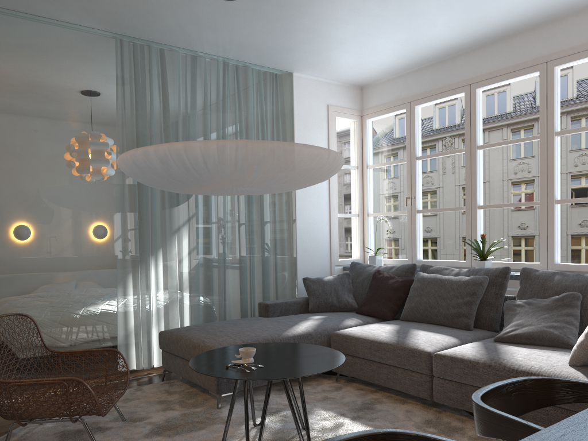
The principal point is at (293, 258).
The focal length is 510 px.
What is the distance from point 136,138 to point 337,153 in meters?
1.93

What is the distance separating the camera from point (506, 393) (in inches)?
60.6

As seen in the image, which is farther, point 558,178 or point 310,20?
point 558,178

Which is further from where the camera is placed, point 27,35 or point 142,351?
point 142,351

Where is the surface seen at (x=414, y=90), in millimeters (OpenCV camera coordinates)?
(1205, -1678, 5064)

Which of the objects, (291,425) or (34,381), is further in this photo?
(291,425)

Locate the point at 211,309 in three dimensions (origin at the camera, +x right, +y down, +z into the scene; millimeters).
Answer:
(-745, 462, 4593)

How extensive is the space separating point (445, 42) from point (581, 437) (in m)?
4.05

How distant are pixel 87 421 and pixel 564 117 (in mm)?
62157

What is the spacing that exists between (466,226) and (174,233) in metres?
2.62

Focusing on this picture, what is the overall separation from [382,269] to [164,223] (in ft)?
6.55

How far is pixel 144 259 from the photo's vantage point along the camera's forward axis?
4217 mm

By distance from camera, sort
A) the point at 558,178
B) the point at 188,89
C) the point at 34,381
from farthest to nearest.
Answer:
1. the point at 558,178
2. the point at 188,89
3. the point at 34,381

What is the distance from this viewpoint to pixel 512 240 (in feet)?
195

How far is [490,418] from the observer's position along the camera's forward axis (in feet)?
4.29

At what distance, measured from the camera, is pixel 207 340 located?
11.7 feet

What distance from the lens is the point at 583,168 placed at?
2113 inches

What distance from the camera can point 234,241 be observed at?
15.5 ft

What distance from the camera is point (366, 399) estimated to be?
11.4 feet

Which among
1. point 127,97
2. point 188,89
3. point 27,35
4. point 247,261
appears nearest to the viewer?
point 27,35

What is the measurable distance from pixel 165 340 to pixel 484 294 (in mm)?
2449

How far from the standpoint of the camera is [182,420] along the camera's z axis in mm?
3153

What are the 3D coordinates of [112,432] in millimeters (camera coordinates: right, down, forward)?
(-1067, 1018, 2981)
